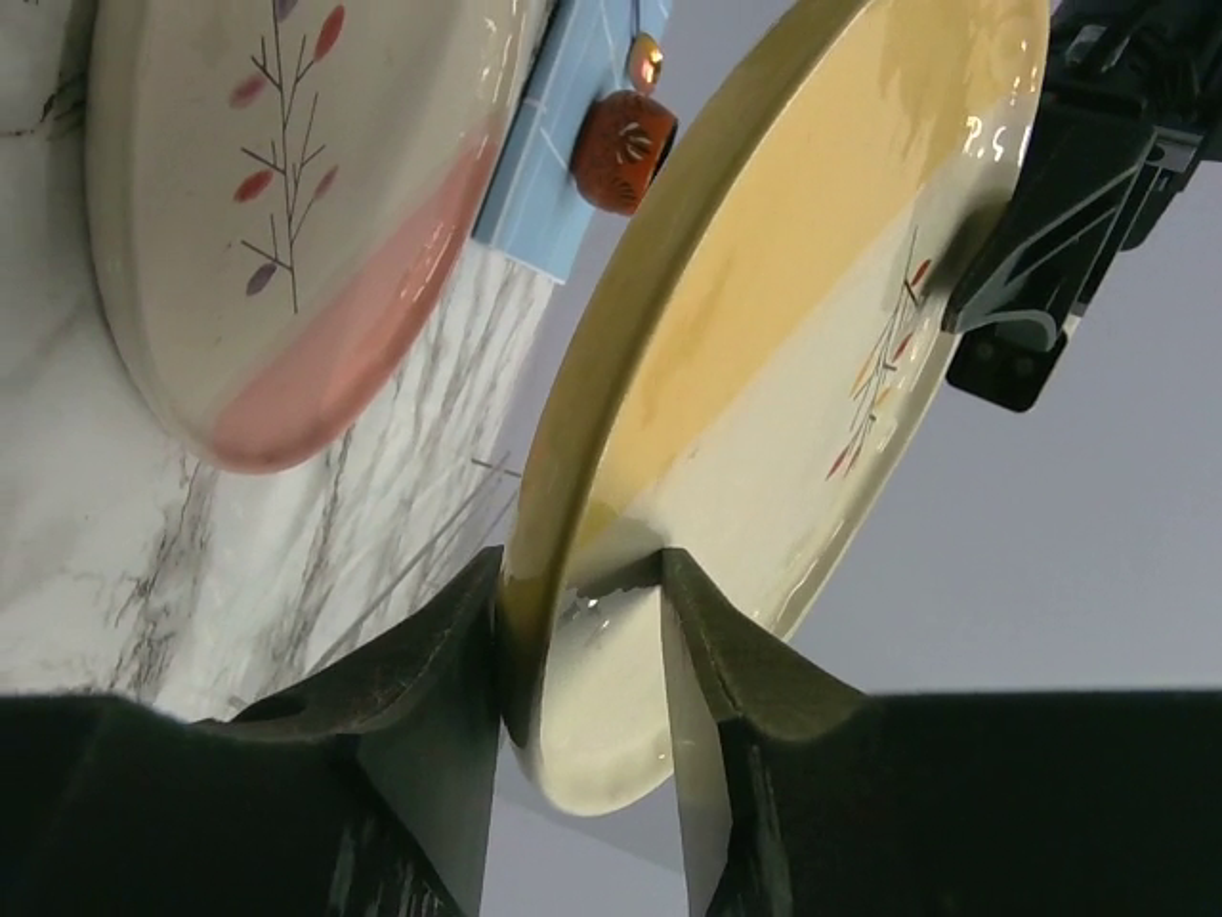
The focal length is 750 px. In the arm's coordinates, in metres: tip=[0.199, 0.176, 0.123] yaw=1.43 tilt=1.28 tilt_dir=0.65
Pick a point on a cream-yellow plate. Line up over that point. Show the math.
Cream-yellow plate: pixel (753, 371)
Spot straight below the gripper: (65, 352)
Error right in the picture ≈ 0.046 m
Error up in the picture ≈ 0.002 m
Picture right, in the arm's axes = (cos(yaw), sin(yaw)) = (cos(1.43), sin(1.43)) = (0.140, 0.990)
Picture up, in the arm's axes = (-sin(yaw), cos(yaw)) = (-0.990, 0.140)
Move = error right × picture right + error up × picture up = 0.046 × (0.140, 0.990) + 0.002 × (-0.990, 0.140) = (0.004, 0.046) m
Goal = tip + move = (0.199, 0.176) + (0.004, 0.046) = (0.203, 0.222) m
Length of the move = √(0.004² + 0.046²) = 0.046 m
Already lined up (within 0.02 m)? 0.046 ≥ 0.02, so no
